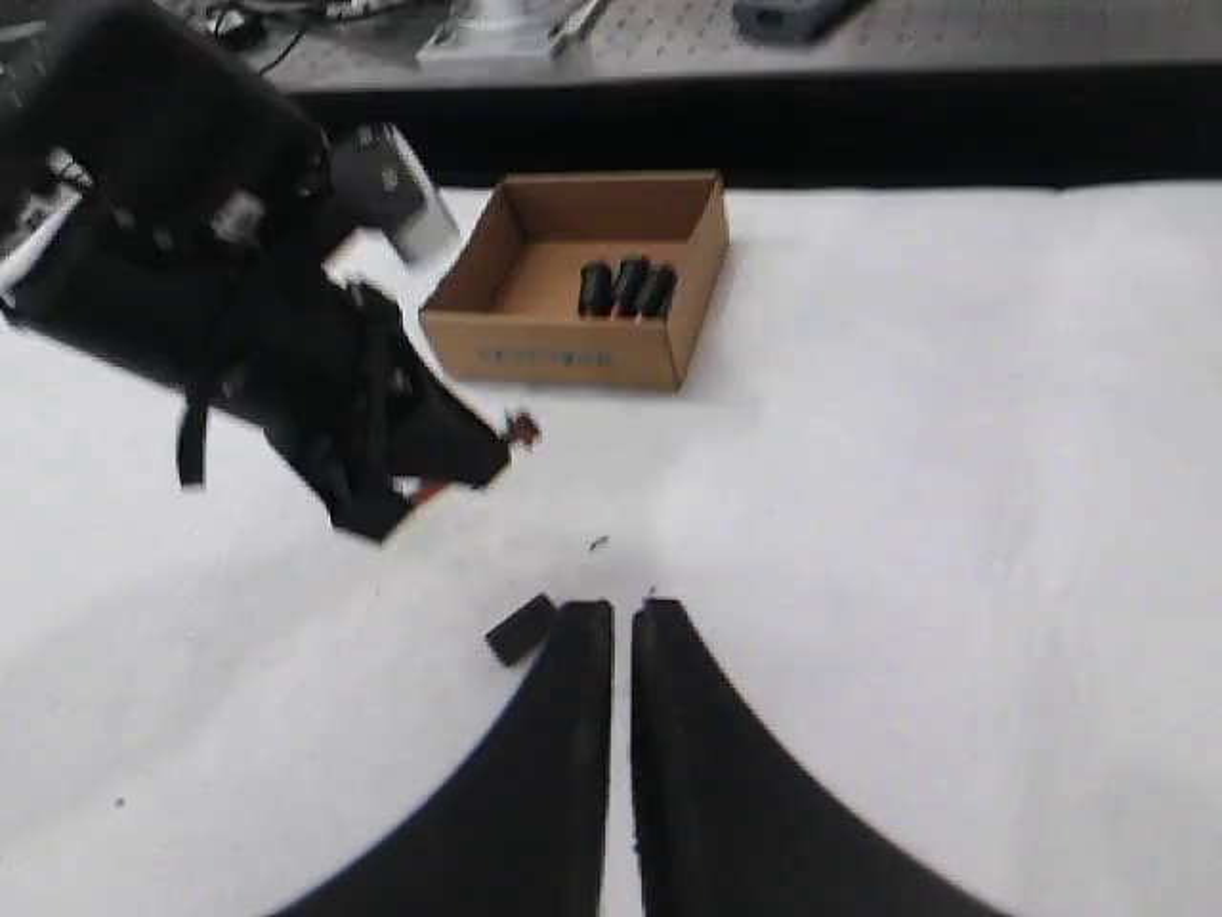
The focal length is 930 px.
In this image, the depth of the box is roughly 20.6 in.
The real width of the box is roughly 6.5 in.
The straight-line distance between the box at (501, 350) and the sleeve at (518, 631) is 6.8 in.
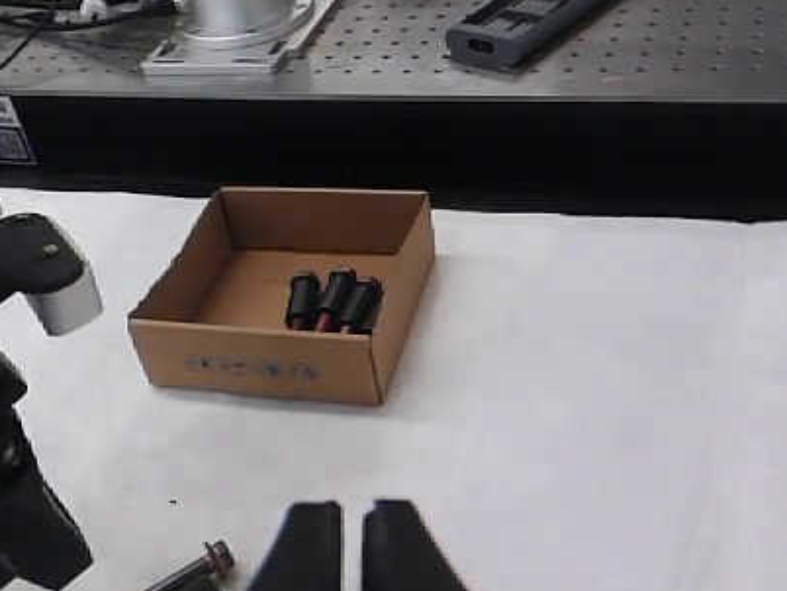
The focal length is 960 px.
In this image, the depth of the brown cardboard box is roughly 21.2 in.
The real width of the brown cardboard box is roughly 6.3 in.
